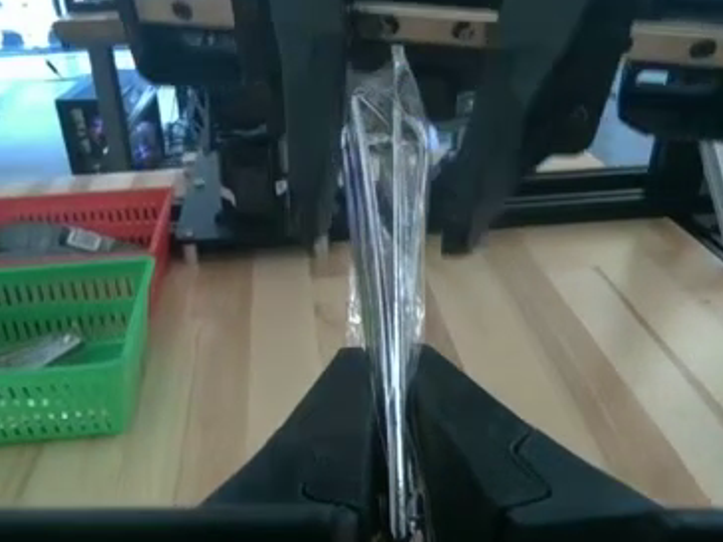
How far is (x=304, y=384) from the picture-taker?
38.9 cm

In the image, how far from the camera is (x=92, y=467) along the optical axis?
0.33 m

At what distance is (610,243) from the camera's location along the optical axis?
534 mm

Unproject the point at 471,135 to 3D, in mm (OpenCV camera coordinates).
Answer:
(23, -28, 134)

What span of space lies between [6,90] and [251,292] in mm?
4252

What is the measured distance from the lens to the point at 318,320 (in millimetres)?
447

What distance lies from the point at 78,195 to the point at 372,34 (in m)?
0.40

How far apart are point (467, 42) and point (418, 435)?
12.5 centimetres

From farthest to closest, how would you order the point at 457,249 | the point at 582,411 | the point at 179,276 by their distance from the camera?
the point at 179,276
the point at 582,411
the point at 457,249

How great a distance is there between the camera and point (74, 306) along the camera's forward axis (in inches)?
16.33

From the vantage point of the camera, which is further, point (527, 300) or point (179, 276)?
point (179, 276)

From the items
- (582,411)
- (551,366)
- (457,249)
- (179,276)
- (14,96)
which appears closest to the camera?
(457,249)

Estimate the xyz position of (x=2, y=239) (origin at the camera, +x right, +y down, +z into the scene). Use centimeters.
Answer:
(-27.3, -2.4, 47.6)

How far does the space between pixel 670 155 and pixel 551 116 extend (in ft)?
1.43

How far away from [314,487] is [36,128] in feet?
12.84

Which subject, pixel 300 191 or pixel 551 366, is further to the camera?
pixel 551 366

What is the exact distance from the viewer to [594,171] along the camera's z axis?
598 mm

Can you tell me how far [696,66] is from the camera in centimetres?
17.2

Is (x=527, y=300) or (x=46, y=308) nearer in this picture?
(x=46, y=308)

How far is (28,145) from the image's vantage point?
10.451ft

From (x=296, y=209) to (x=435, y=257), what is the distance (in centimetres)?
39.6

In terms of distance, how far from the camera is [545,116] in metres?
0.17

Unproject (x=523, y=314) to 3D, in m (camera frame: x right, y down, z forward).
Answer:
(0.110, 0.030, 0.449)
